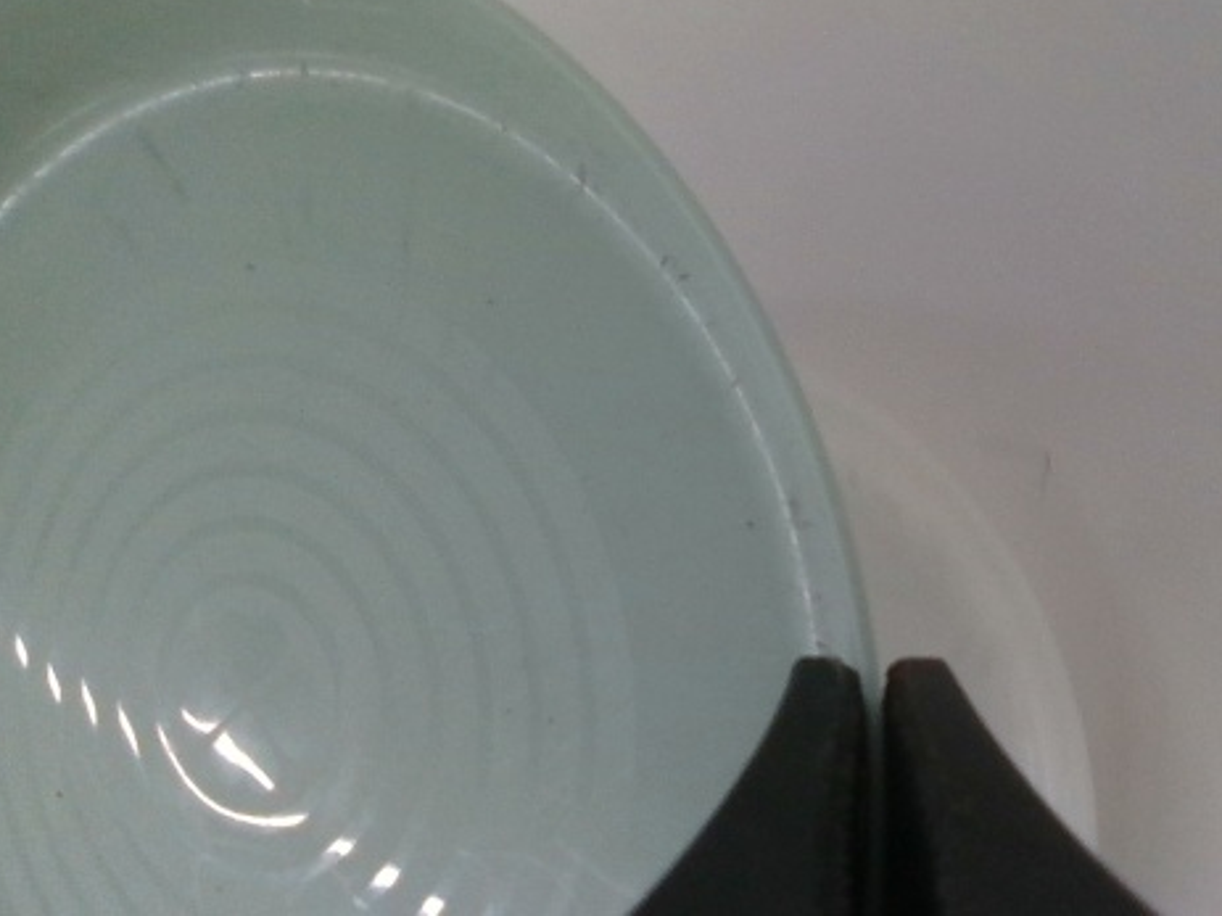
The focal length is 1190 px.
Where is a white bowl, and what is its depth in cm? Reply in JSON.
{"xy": [998, 624], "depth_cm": 21.8}
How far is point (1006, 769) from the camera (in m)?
0.094
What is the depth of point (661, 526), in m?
0.137
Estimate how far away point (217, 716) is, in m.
0.151
